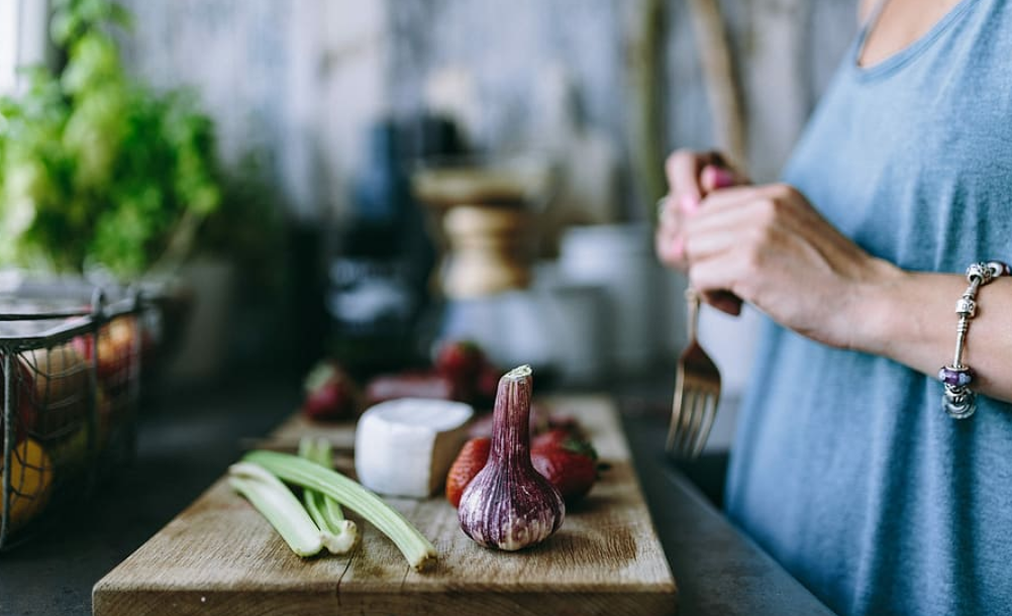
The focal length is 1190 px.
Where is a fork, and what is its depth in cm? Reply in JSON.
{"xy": [693, 393], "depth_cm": 78.2}
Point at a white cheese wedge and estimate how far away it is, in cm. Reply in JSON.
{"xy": [409, 444], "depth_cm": 68.9}
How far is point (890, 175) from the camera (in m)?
0.691
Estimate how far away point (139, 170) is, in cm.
103.8
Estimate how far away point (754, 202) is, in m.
0.691
